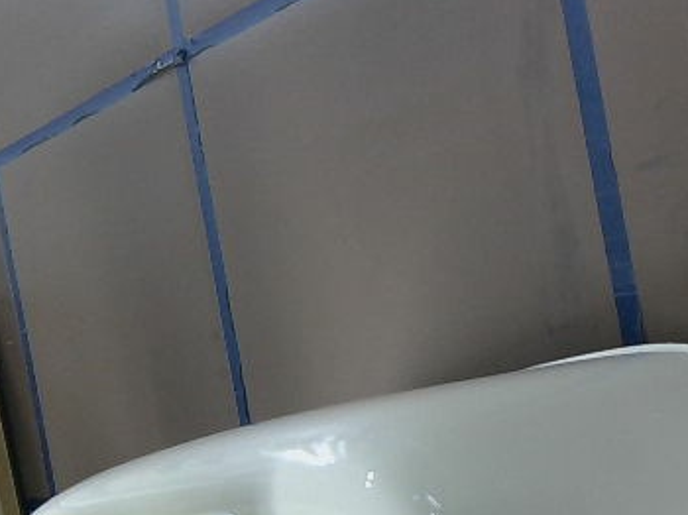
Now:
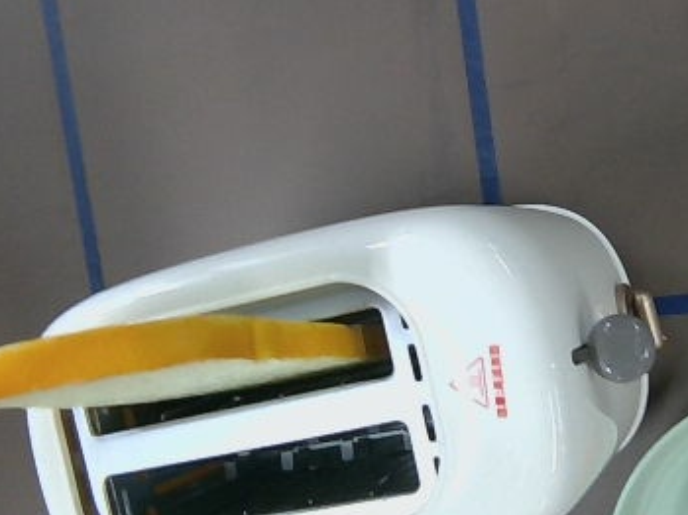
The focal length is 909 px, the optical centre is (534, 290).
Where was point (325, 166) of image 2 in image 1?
[438, 285]
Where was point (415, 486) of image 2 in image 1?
out of view
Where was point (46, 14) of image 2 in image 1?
[189, 128]
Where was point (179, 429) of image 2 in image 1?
out of view
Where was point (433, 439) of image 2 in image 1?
out of view
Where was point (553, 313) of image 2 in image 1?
out of view
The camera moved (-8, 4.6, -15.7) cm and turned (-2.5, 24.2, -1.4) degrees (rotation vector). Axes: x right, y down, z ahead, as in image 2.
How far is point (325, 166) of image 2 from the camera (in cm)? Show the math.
Same point in image 1: (438, 285)
Lens distortion: small
Without the rotation = (438, 285) rotated by (2.5, -24.2, 1.4) degrees = (5, 233)
Parallax in x = 5 - 325 = -320 px
Pixels from centre = 5 - 534 = -529 px
Depth = (focal length × move right - pixels from centre × move ahead) / parallax = (909 × (-8) - (-529) × (-15.7)) / (-320) = (-7272 - 8305.3) / (-320) = -15577.3 / (-320) = 48.7 cm
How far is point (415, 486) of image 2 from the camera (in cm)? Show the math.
Same point in image 1: out of view, so can't triangulate
Depth ≈ 32.3 cm
